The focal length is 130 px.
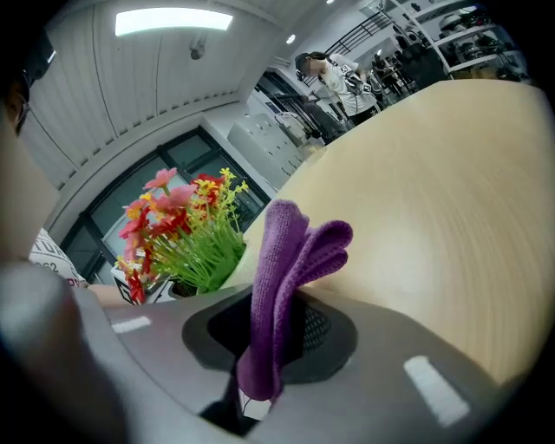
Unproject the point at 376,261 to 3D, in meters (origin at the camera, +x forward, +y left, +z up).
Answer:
(0.120, -0.113, -0.047)

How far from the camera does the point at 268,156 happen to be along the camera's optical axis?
6.874 feet

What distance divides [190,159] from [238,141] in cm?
106.5

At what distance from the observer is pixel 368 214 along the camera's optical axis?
6.96 inches

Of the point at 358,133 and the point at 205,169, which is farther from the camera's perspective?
the point at 205,169

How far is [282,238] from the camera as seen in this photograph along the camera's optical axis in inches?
2.90

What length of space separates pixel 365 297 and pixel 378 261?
4.3 cm

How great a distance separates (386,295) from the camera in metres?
0.089

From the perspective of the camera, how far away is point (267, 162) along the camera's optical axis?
2183 mm

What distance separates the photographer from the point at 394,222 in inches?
5.21

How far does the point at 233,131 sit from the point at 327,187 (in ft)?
7.855

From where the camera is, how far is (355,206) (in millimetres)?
210

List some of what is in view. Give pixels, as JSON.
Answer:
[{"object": "person", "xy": [334, 74]}, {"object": "folded purple cloth", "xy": [290, 270]}]

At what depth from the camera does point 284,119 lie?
2874 millimetres

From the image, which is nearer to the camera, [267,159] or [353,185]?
[353,185]

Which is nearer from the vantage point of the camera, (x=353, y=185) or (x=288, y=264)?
(x=288, y=264)

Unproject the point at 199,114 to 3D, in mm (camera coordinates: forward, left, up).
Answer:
(1991, 1518, 2097)
